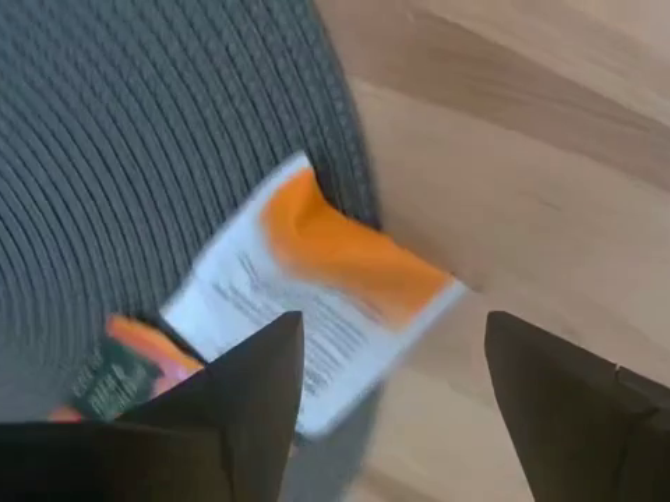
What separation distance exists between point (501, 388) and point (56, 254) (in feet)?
0.49

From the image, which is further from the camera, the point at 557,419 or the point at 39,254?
the point at 39,254

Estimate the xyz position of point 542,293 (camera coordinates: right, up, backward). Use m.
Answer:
(0.059, -0.012, -0.125)

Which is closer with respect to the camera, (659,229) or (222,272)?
(659,229)

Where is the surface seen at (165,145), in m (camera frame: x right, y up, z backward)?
(-0.050, 0.031, -0.137)

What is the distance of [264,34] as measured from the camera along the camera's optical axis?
0.12 m

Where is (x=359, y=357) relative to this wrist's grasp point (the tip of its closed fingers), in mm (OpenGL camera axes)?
(-8, -13, -29)

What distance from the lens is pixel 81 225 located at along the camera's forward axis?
15.4 cm

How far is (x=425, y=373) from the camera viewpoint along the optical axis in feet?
0.47

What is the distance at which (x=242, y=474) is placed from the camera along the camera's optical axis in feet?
0.21

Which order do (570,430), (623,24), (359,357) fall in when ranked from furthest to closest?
(359,357), (623,24), (570,430)

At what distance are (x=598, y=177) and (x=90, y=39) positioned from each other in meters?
0.14

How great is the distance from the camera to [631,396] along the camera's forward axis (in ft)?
0.21

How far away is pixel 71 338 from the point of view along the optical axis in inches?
6.76

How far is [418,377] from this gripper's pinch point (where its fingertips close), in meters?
0.04

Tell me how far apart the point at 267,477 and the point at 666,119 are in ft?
0.39

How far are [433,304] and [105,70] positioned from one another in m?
0.12

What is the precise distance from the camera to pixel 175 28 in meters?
0.12

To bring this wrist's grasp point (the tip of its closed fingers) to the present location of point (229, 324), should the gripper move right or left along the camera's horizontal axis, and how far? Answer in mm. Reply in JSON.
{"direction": "left", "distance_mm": 50}

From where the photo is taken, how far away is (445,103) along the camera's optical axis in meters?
0.12

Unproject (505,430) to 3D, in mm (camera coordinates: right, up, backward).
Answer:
(55, -58, -142)

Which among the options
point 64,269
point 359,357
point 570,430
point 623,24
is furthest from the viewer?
point 64,269

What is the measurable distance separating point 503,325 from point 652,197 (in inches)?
2.19

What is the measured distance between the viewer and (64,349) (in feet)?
0.57

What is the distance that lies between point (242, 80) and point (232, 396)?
0.09m

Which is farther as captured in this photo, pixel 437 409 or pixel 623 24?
pixel 437 409

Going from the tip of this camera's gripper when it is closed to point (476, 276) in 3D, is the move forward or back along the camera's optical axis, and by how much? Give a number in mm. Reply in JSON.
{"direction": "forward", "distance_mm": 20}
